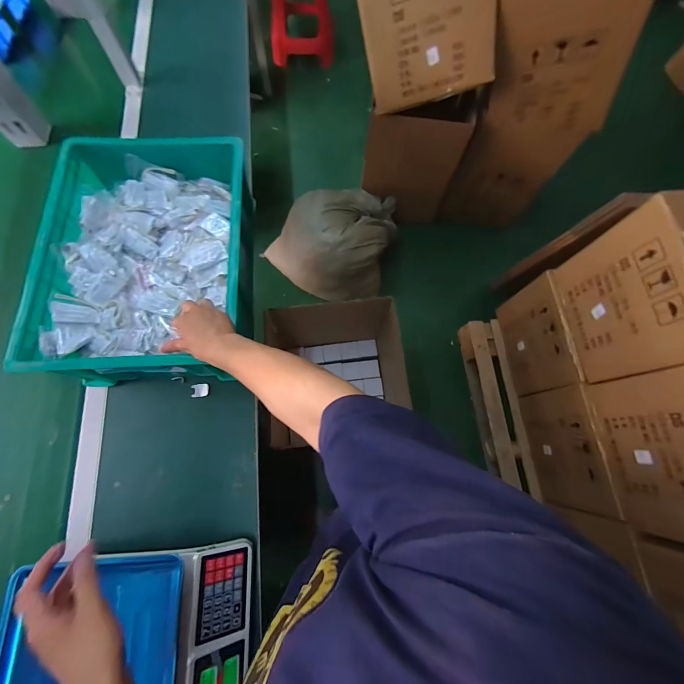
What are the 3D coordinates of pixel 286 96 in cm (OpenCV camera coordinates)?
(-36.3, -161.2, 210.4)

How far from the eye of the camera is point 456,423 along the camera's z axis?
1487 millimetres

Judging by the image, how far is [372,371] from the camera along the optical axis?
1319 mm

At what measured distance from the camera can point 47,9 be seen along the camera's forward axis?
3.504 ft

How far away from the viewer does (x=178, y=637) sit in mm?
472

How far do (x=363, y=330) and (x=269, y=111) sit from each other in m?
1.719

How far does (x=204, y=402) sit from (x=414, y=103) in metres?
1.254

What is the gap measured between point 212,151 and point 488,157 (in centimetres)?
123.1

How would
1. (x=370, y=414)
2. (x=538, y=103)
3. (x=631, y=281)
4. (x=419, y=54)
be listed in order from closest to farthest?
(x=370, y=414) → (x=631, y=281) → (x=419, y=54) → (x=538, y=103)

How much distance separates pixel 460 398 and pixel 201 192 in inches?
50.94

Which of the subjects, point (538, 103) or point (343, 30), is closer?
point (538, 103)

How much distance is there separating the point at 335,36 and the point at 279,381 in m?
2.625

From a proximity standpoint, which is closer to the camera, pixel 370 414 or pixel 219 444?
pixel 370 414

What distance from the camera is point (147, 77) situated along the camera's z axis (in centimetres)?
94.3

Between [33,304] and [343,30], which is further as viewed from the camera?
[343,30]

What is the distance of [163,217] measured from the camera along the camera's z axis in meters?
0.694

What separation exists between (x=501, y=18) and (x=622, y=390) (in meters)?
1.187

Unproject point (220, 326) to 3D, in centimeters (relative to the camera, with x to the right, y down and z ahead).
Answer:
(-18.3, -2.3, 48.2)

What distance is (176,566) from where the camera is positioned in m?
0.485

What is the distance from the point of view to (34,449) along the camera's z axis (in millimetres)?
643

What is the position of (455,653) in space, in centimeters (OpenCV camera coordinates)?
(4.5, 12.4, 12.9)

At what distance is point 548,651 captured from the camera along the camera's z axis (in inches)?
4.59

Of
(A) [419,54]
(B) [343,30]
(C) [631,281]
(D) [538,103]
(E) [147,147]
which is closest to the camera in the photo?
(E) [147,147]
